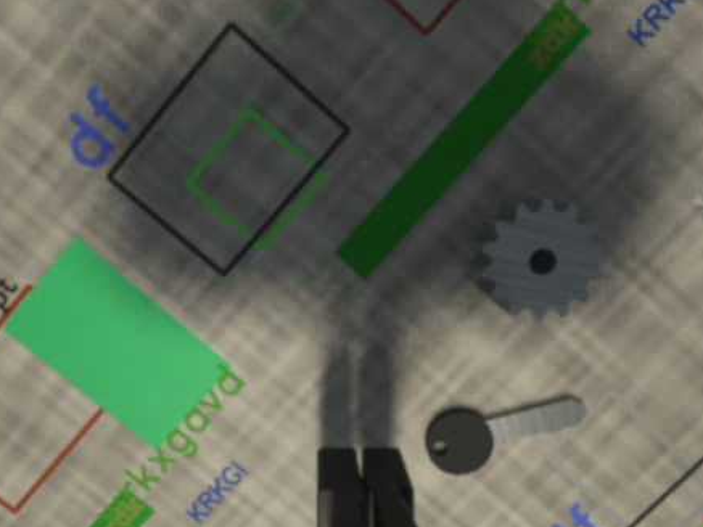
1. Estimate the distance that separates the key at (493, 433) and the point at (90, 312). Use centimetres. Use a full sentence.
The Euclidean distance from the key at (493, 433) to the point at (90, 312) measures 11.4cm.
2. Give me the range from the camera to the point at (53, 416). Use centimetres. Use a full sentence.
Looking through the camera, the point at (53, 416) is about 16.2cm away.
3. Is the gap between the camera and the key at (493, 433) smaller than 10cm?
Nope.
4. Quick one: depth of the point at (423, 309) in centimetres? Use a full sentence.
In camera coordinates, the point at (423, 309) has a depth of 16.3cm.
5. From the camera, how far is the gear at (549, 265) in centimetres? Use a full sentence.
Along the camera's viewing axis, the gear at (549, 265) is 15.2cm out.
